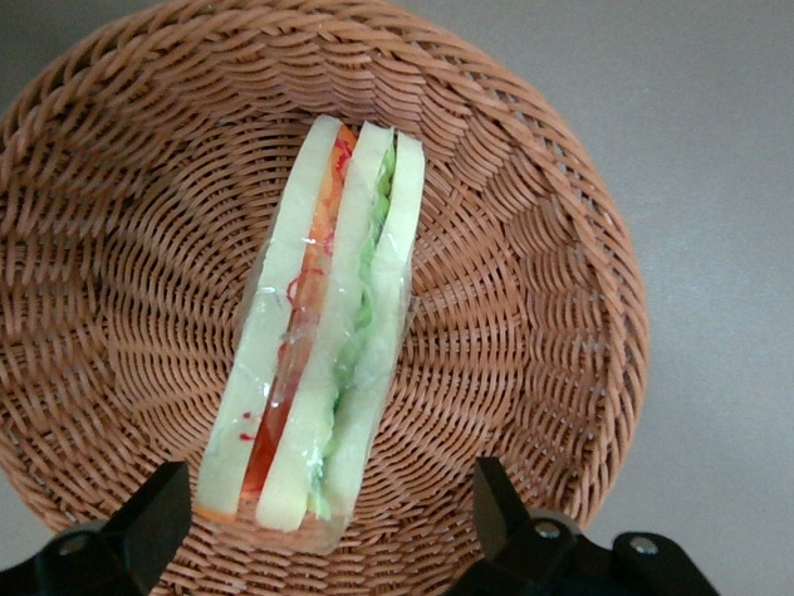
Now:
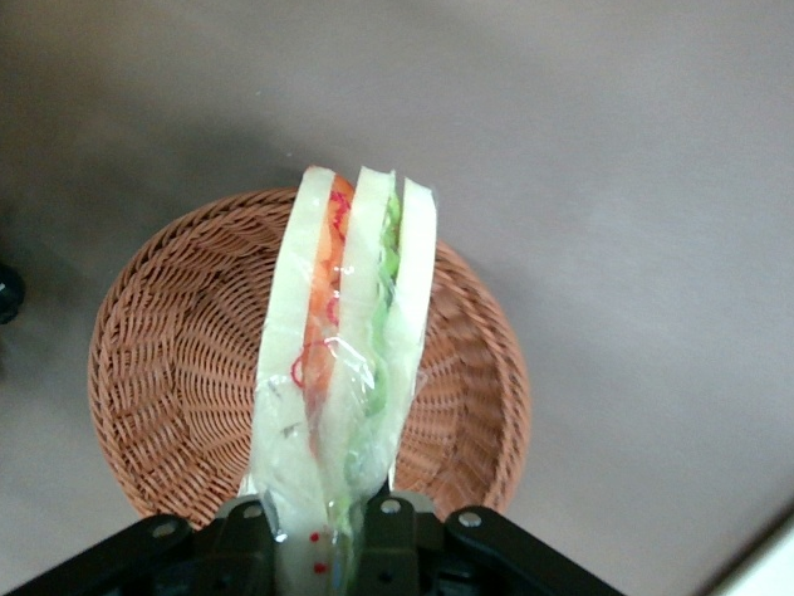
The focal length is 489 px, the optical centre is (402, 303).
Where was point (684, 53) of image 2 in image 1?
out of view
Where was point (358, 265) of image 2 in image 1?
moved
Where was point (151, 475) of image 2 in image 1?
[45, 439]
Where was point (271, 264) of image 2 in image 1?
[270, 141]
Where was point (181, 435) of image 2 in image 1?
[102, 386]
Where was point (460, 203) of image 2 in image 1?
[566, 91]
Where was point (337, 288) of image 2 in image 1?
moved
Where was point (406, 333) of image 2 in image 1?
moved
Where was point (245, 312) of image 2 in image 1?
[220, 211]
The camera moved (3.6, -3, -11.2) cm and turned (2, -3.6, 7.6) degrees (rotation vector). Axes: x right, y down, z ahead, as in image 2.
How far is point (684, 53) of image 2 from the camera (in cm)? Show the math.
Match in image 1: out of view, so can't triangulate
Estimated depth ≈ 29.8 cm
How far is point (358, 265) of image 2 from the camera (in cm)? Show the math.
Match in image 1: it moved, so can't triangulate
Estimated depth ≈ 15.0 cm
